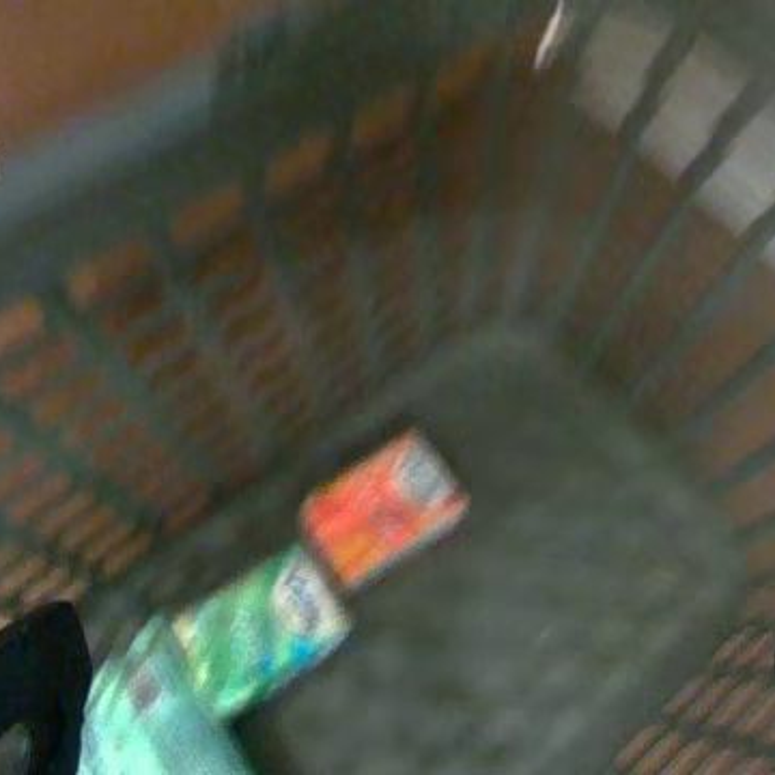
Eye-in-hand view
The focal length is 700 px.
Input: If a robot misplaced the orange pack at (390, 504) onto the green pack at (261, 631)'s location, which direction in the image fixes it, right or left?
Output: Right
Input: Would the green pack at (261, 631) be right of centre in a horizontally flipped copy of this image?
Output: Yes
